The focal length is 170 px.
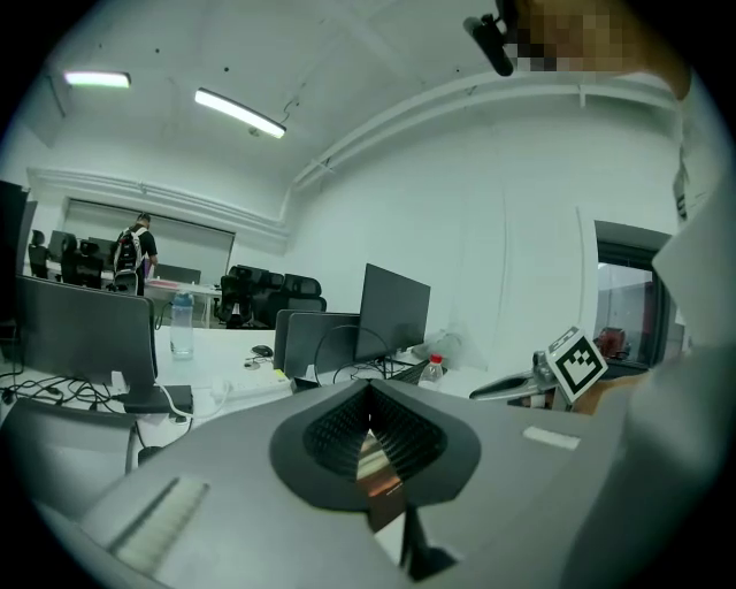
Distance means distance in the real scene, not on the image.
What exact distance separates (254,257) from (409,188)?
299.6cm

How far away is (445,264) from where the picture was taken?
4.089 ft

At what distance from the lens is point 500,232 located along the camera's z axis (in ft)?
3.219

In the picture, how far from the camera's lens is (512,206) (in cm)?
92.5

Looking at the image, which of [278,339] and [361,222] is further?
[361,222]

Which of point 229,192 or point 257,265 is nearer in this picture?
point 229,192

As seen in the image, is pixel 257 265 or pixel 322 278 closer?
pixel 322 278

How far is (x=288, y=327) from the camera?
531 mm

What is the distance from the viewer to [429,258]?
134.2cm

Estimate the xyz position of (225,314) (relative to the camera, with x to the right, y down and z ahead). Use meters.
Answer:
(-1.996, 0.296, 2.054)

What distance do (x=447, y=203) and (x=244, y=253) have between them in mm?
3390

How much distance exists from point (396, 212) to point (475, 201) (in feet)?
2.479

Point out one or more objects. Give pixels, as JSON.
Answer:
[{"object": "standing person", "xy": [136, 249]}]

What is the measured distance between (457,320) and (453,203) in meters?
0.938

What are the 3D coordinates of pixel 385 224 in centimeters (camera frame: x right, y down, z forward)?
(19.3, -70.9, 170.5)

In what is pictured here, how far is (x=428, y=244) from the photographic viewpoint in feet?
4.468

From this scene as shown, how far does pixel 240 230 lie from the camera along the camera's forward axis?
272.7cm

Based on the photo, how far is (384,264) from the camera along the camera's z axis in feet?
5.417
